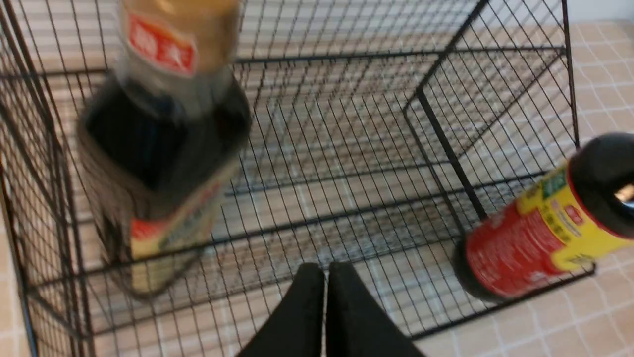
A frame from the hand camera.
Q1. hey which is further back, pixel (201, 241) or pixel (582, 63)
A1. pixel (582, 63)

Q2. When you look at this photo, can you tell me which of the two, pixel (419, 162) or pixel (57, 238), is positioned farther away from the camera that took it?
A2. pixel (419, 162)

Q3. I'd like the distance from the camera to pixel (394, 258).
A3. roughly 16.3 inches

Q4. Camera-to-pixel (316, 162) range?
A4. roughly 17.4 inches

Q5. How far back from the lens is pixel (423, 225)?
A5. roughly 17.3 inches

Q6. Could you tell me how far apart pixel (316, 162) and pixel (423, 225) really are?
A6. roughly 4.8 inches

